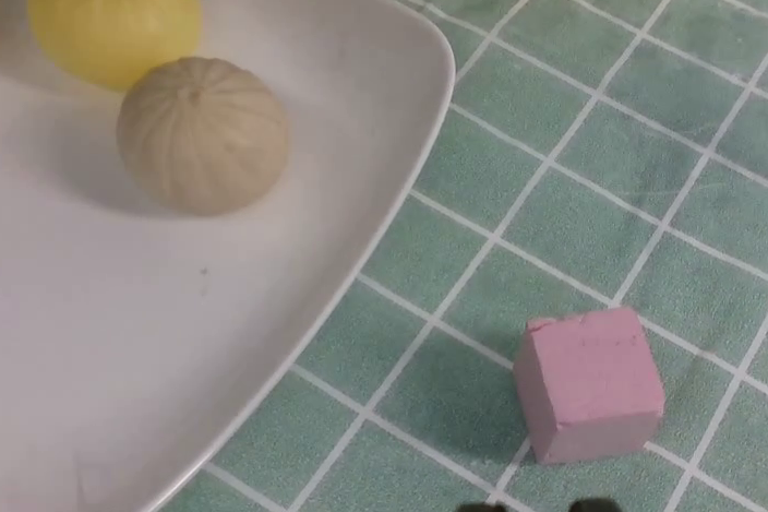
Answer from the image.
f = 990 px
estimated 3D distance, the pink cube @ x=588, y=385 to the beige ridged bun @ x=203, y=134 = 13.1 cm
grip width for the beige ridged bun = 4.7 cm
